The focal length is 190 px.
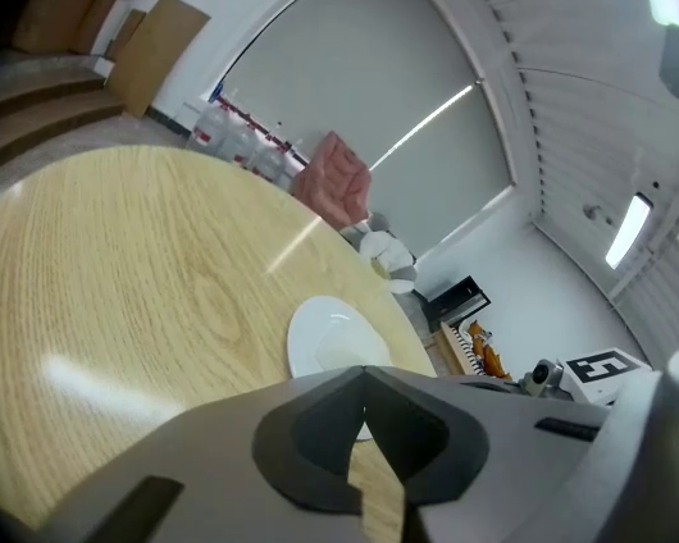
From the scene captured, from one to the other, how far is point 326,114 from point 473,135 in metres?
1.480

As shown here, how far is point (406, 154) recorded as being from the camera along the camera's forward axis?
63.80 inches

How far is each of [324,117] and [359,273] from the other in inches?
64.84

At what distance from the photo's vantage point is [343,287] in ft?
0.956

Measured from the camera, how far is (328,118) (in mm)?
1388

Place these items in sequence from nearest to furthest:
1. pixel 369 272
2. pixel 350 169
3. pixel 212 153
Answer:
pixel 369 272, pixel 212 153, pixel 350 169

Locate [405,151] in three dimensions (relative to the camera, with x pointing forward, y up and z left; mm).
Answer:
(1603, 1149, -603)

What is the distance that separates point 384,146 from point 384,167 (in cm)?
19.4

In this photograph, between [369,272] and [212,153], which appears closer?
[369,272]

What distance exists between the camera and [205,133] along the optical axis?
1075 mm

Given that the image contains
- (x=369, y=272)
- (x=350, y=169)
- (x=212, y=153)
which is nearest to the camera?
(x=369, y=272)

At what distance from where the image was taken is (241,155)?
1265mm

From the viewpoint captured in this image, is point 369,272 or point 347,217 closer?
point 369,272

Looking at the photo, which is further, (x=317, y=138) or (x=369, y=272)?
(x=317, y=138)

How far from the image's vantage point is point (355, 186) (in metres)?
1.656

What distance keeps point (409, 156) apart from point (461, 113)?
27.75 inches

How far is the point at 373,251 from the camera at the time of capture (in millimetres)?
1944

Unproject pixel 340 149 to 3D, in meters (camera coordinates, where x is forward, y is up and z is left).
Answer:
(1.515, 1.054, 0.014)

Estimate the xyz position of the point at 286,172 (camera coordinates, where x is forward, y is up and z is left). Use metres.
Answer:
(1.517, 0.827, 0.457)

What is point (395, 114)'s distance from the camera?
139.3cm

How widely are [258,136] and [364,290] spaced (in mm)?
1539

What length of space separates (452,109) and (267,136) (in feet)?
5.533

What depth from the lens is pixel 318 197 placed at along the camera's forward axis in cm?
130.3
